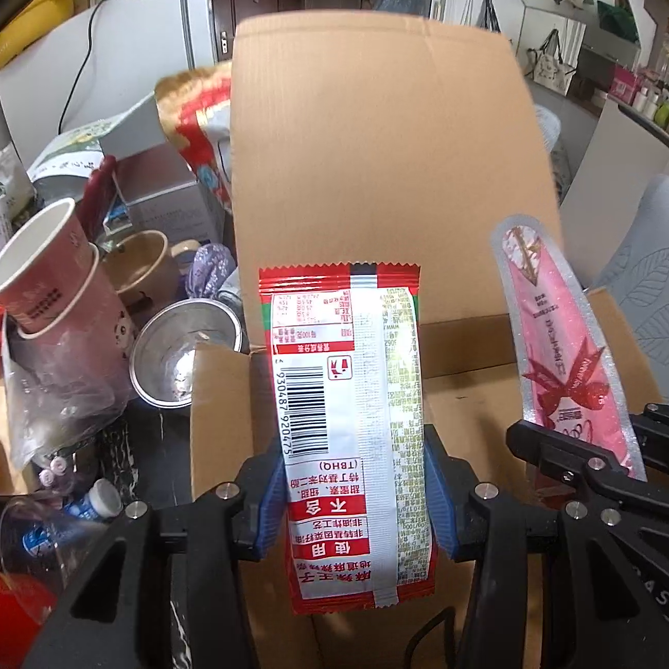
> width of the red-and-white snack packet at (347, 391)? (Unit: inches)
1.8
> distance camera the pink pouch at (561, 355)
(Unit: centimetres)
10.5
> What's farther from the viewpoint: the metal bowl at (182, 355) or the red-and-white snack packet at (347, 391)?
metal bowl
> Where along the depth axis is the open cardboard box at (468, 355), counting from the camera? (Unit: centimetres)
23.3
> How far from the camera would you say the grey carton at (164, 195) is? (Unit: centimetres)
24.5
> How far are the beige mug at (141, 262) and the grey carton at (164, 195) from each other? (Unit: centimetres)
7.1
